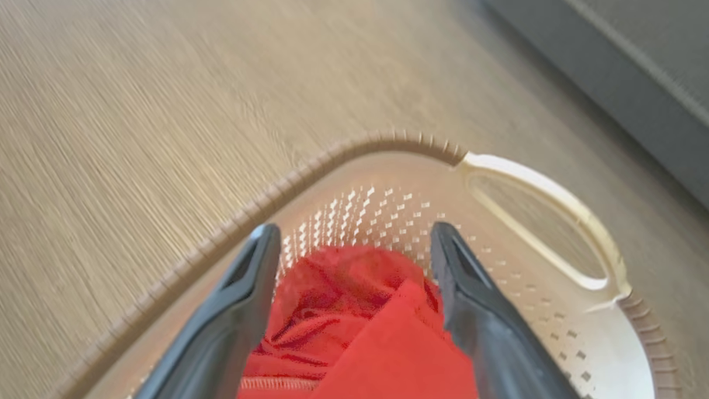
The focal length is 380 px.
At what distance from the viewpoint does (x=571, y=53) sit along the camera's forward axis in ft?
1.251

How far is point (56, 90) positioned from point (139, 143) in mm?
96

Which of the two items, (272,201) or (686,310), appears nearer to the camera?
(272,201)

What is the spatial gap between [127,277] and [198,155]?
11.9 cm

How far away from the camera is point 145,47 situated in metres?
0.385

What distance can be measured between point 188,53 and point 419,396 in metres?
0.381

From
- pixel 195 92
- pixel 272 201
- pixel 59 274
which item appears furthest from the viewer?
pixel 195 92

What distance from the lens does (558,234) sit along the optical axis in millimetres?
396

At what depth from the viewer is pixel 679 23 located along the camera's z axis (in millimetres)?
290

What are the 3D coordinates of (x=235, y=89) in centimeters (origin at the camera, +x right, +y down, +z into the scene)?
(-12.2, -11.3, 38.8)

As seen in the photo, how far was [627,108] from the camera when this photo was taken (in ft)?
1.223

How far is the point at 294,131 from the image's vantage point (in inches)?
15.09

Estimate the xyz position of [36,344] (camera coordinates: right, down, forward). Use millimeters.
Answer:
(-233, 106, 281)

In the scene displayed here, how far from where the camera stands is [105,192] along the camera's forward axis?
328 mm

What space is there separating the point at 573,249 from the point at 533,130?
0.146m

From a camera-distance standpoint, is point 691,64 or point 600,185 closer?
point 691,64

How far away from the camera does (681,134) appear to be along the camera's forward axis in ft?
1.120

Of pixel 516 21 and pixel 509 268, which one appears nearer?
pixel 509 268

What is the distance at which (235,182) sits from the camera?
35.2cm

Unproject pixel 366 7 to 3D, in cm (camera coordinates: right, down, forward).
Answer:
(1.4, -24.1, 46.5)

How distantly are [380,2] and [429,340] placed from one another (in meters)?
0.410

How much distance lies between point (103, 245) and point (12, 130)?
0.139 m

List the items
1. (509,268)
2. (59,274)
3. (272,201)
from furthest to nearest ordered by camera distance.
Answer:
(59,274)
(509,268)
(272,201)
